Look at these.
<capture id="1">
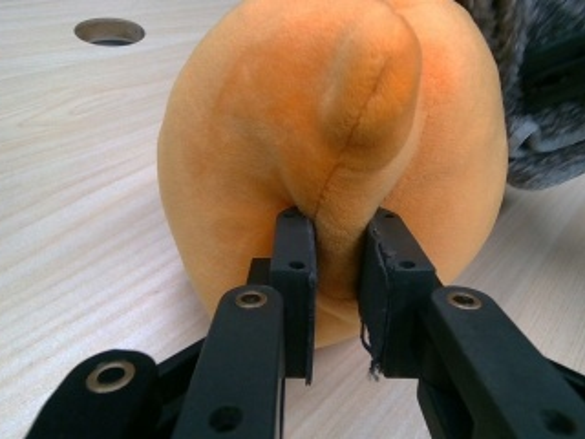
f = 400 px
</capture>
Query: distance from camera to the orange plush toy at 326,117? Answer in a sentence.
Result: By my estimate, the orange plush toy at 326,117 is 8.1 cm from the camera.
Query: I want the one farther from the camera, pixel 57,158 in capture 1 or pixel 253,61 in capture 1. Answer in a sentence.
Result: Measured from the camera, the farther of pixel 57,158 in capture 1 and pixel 253,61 in capture 1 is pixel 57,158 in capture 1.
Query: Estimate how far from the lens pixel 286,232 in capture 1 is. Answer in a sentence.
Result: The depth of pixel 286,232 in capture 1 is 8.8 cm.
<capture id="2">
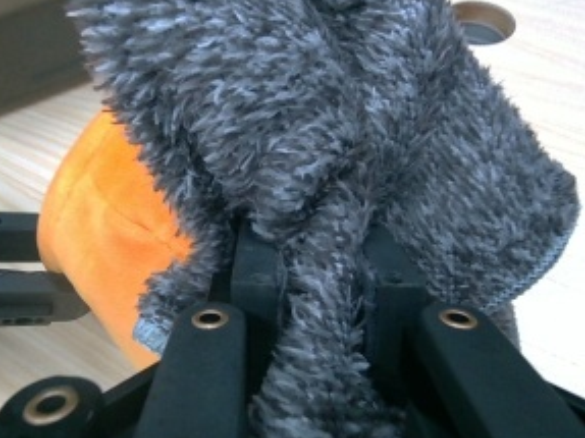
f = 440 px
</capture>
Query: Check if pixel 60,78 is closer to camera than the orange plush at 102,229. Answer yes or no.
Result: no
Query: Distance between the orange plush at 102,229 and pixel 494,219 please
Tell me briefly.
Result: Straight-line distance, the orange plush at 102,229 to pixel 494,219: 10.8 cm.
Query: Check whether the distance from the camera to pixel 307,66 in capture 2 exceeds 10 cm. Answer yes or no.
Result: no
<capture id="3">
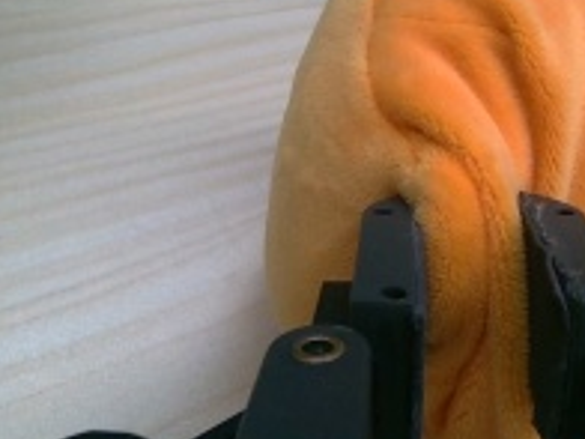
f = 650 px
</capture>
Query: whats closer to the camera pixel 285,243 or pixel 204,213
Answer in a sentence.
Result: Between pixel 204,213 and pixel 285,243, the nearer to the camera turns out to be pixel 285,243.
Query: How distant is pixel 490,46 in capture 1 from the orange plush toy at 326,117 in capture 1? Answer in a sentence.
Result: The orange plush toy at 326,117 in capture 1 and pixel 490,46 in capture 1 sit about 11.7 cm from each other.
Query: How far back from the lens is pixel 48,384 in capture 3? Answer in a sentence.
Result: The distance between the lens and pixel 48,384 in capture 3 is 15.5 cm.
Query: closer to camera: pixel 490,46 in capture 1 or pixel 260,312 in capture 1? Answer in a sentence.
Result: Of pixel 490,46 in capture 1 and pixel 260,312 in capture 1, the lower depth value goes to pixel 260,312 in capture 1.
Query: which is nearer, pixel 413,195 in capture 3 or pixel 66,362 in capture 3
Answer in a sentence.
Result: Between pixel 66,362 in capture 3 and pixel 413,195 in capture 3, the nearer to the camera turns out to be pixel 413,195 in capture 3.
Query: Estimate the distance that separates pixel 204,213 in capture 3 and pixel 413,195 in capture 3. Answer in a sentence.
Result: distance from pixel 204,213 in capture 3 to pixel 413,195 in capture 3 is roughly 10.5 cm
